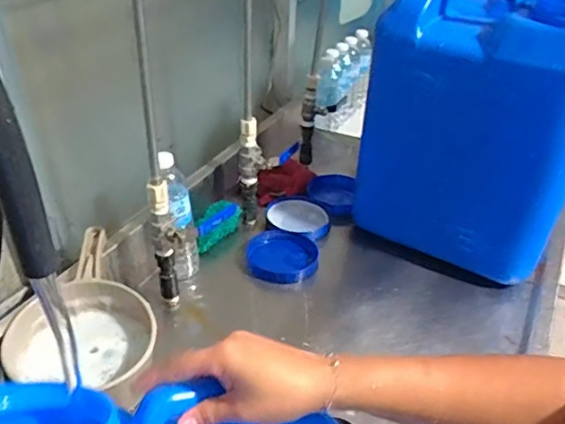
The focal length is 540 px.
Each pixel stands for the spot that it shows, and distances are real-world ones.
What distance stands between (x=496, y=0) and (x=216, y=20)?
2.026 ft

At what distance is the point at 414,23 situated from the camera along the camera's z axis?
2.542 ft

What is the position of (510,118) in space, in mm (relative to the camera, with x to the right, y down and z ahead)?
(325, -129, 792)

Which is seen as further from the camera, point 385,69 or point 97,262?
point 385,69

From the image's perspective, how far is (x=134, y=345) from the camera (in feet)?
2.142

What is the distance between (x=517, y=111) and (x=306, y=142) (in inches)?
18.38

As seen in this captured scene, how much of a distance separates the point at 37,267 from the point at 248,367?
172mm

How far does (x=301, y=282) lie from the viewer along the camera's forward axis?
2.815 ft

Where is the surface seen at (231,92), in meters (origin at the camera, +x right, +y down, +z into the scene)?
(-0.112, -0.254, 1.205)

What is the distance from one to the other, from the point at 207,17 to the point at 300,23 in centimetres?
19.7

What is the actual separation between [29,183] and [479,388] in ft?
1.110

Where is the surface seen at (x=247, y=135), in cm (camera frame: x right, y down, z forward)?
(-5.8, -12.1, 90.2)

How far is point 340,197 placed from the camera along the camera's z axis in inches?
42.20

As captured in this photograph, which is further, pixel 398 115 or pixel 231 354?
pixel 398 115

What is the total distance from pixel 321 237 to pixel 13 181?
0.717m

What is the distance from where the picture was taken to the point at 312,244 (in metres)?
0.934

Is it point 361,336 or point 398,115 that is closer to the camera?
point 361,336

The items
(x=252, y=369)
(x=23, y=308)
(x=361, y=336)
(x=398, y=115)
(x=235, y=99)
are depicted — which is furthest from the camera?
(x=235, y=99)

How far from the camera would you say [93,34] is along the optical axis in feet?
3.188

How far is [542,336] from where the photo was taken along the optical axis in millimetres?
773

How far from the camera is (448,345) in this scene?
76.8 cm

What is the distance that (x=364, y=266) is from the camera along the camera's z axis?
0.908 meters

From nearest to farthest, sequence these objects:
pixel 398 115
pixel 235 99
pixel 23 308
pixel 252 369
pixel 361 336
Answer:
pixel 252 369, pixel 23 308, pixel 361 336, pixel 398 115, pixel 235 99
